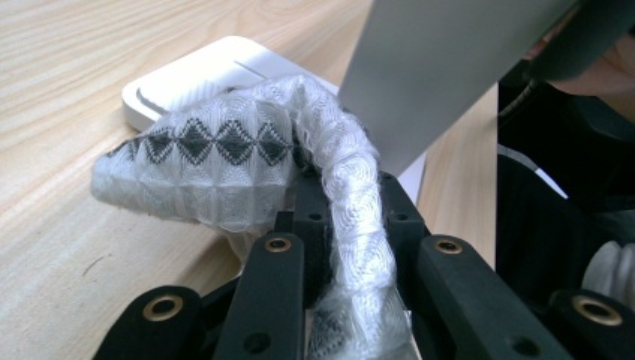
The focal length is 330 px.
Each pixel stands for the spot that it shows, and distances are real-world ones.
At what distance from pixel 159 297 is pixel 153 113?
134mm

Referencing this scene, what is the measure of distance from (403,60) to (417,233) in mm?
52

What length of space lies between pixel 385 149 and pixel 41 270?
14.0 cm

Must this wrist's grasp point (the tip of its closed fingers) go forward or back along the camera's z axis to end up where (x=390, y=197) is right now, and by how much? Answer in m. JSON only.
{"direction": "back", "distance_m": 0.024}

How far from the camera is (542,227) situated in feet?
1.040

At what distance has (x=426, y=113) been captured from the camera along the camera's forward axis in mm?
107

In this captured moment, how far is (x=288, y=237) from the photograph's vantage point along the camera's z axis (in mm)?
74

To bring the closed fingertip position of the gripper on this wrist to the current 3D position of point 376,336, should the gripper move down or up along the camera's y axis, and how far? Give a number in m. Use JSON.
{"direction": "down", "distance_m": 0.023}

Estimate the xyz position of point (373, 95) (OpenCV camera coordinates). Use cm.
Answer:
(1.8, -2.7, 10.3)

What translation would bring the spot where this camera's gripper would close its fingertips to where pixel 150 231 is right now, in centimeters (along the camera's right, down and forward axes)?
(-8.5, 1.6, 3.3)

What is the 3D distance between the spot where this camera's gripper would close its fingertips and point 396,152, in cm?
3.0

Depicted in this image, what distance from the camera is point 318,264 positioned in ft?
0.254

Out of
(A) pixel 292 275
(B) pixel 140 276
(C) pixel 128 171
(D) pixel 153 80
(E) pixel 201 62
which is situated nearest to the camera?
(A) pixel 292 275

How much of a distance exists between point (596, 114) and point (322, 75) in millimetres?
308

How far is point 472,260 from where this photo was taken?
68 mm

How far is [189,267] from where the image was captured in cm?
14.2

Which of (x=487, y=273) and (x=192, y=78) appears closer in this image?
(x=487, y=273)

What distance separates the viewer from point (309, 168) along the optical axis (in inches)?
3.87

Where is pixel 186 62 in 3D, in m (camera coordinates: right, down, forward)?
(-0.081, -0.072, 0.199)

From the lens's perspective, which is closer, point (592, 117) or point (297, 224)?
point (297, 224)

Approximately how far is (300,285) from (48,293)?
117 mm

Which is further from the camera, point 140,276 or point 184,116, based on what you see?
point 140,276

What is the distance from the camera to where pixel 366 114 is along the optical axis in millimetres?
120

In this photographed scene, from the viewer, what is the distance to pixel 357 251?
72 mm

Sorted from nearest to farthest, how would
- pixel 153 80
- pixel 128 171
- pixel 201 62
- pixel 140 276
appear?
pixel 128 171 < pixel 140 276 < pixel 153 80 < pixel 201 62

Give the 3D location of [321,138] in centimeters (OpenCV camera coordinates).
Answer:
(0.1, -1.1, 8.9)

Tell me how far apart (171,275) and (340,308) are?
98 mm
